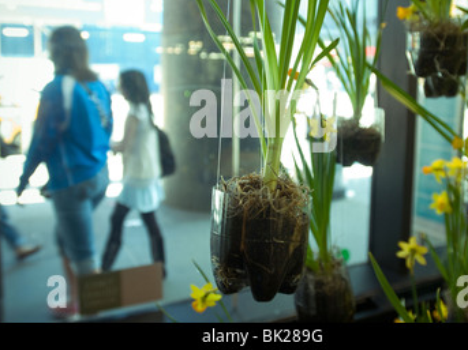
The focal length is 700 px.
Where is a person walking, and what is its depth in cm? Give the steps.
Location: (71, 151)
Opposite edges: (68, 26), (77, 312)
Apparent size = sqrt((77 - 68)**2 + (312 - 26)**2) = 286 px
Real size ~ 160.2 cm
Depth = focal length * real size / apparent size = 700 * 160.2 / 286 = 392.1 cm
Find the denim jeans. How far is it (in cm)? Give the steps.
Location: (79, 221)
Opposite edges: (75, 273), (83, 181)
Apparent size = sqrt((83 - 75)**2 + (273 - 181)**2) = 92 px
Real size ~ 56.2 cm
Depth = focal length * real size / apparent size = 700 * 56.2 / 92 = 427.6 cm
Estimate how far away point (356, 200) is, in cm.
502.3
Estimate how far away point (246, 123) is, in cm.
251.6
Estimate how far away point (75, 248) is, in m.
4.392
